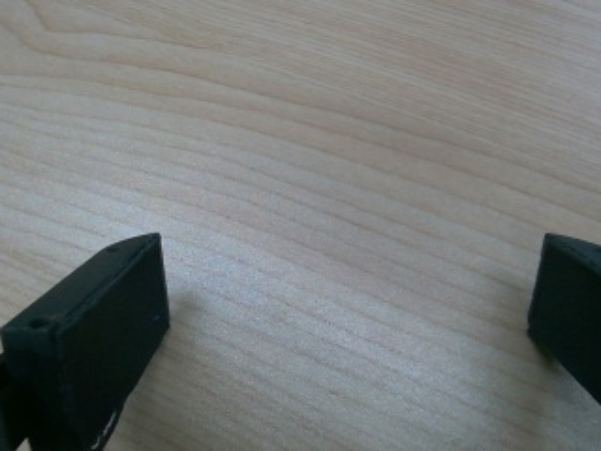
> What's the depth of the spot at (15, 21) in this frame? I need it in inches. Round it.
6 inches
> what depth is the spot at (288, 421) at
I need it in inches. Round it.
4 inches
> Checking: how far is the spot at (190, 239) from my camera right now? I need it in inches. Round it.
4 inches
